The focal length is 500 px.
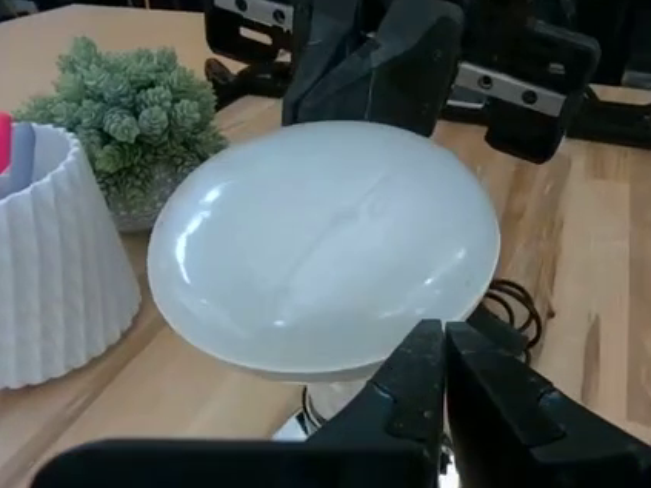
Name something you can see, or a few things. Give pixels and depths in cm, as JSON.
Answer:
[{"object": "bulb", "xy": [325, 245], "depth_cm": 13.5}]

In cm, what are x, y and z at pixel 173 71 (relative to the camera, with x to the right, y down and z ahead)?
(-11.2, -12.8, 38.8)

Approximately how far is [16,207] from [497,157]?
1.361 feet

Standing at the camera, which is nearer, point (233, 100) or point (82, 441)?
point (82, 441)

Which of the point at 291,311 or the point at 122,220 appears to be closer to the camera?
the point at 291,311

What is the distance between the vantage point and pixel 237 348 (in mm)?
121

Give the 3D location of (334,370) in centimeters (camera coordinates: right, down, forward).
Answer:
(0.2, 2.9, 11.5)

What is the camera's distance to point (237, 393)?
299 millimetres

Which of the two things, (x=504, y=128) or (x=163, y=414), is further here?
(x=163, y=414)

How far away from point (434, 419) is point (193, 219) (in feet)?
0.331

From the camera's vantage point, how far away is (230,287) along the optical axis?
13.0 centimetres

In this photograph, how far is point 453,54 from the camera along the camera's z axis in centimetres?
20.0

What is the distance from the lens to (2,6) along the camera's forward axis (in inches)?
149.92

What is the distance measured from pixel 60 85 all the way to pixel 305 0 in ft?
0.820

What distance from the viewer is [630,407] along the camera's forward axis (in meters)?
0.259

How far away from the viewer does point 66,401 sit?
30.8cm

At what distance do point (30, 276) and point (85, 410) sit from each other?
84mm

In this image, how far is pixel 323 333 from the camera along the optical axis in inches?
4.73
